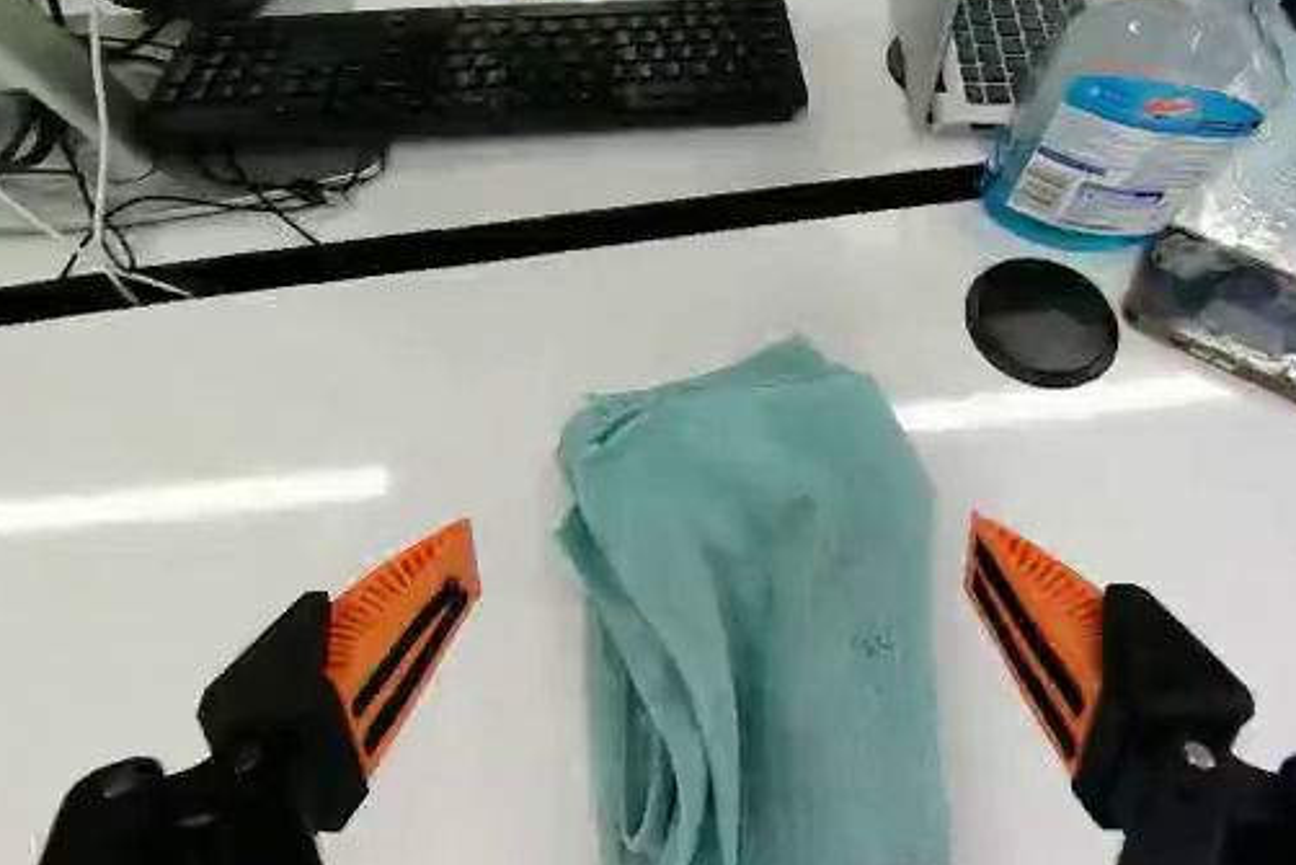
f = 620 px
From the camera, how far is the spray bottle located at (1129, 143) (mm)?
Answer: The spray bottle located at (1129, 143) sits about 313 millimeters away.
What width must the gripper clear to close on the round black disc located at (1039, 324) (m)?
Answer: Somewhere near 0.090 meters.
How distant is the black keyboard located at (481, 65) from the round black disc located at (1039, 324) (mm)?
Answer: ~400 millimeters
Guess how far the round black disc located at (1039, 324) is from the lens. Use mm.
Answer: About 371 millimeters from the camera.
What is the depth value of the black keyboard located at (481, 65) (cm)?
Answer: I'd estimate 41.7 centimeters.
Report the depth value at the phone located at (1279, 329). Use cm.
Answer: Its depth is about 35.7 centimeters.
